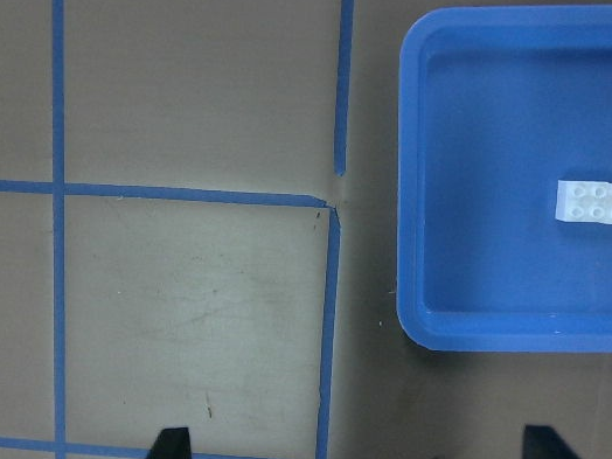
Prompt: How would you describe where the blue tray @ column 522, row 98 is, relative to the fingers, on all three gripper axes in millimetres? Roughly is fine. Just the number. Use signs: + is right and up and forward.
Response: [+155, +141, +294]

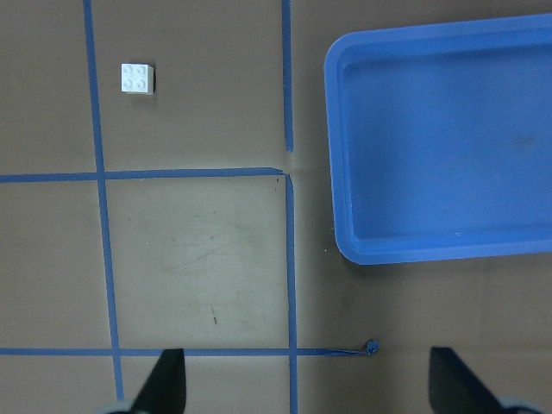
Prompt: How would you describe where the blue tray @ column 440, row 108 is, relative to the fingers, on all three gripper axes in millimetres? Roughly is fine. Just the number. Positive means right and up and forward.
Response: [+180, +143, +330]

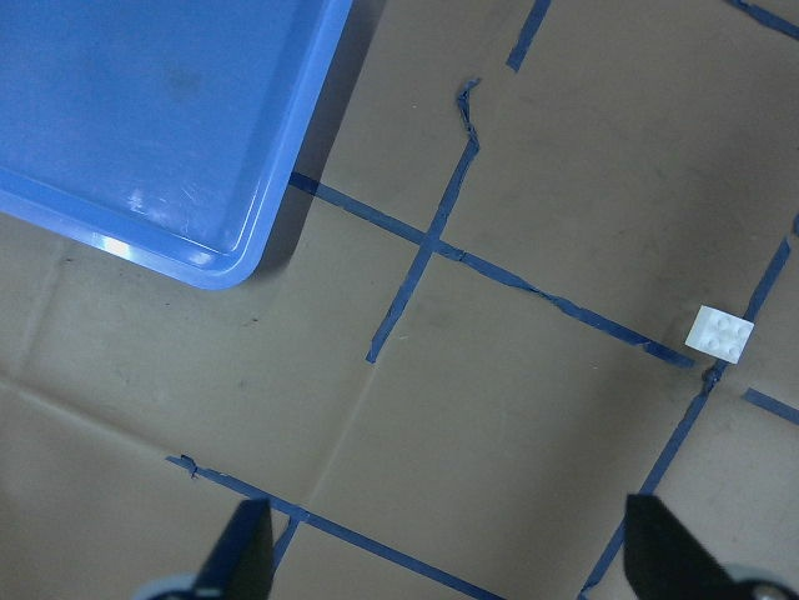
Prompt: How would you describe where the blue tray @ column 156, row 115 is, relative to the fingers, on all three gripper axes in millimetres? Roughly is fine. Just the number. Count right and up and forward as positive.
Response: [-190, +167, +272]

